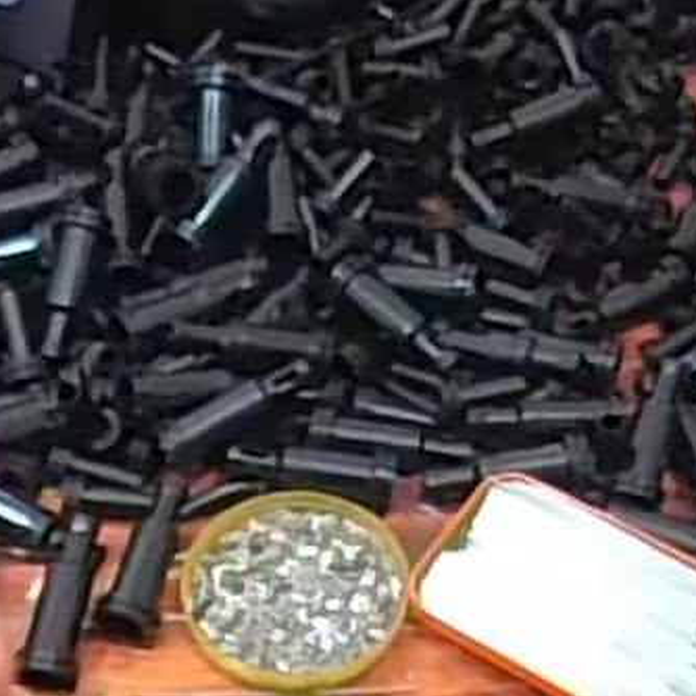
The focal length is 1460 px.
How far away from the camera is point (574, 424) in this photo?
586 mm

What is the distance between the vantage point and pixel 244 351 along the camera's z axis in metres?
0.612

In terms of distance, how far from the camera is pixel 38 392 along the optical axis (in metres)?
0.593

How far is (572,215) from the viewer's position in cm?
68.0

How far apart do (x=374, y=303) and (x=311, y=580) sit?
13.0 centimetres

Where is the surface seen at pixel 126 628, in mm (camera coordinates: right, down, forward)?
(-81, 102, 531)

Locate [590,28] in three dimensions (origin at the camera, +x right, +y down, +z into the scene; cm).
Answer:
(12.7, -16.7, 77.6)

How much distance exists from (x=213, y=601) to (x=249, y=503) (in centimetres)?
4.9

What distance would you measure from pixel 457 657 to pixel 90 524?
0.147 m

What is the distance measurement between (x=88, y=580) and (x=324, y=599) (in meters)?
0.088

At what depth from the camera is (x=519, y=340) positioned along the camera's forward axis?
0.623m

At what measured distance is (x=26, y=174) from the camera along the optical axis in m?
0.681

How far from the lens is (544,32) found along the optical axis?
0.767 m

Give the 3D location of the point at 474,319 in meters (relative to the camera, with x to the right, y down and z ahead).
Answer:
(0.055, -0.012, 0.640)

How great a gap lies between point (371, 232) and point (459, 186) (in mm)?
67

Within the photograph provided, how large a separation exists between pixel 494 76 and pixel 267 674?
1.112 ft

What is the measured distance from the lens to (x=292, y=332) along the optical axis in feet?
2.028

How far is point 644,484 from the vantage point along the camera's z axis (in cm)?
57.5
